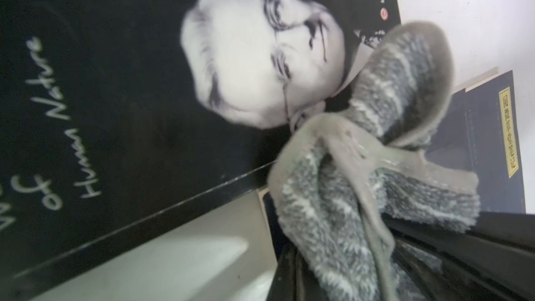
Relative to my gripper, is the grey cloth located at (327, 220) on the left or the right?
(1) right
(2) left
(1) right
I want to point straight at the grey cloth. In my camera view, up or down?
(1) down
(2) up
(2) up
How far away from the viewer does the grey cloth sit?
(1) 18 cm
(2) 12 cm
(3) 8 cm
(3) 8 cm
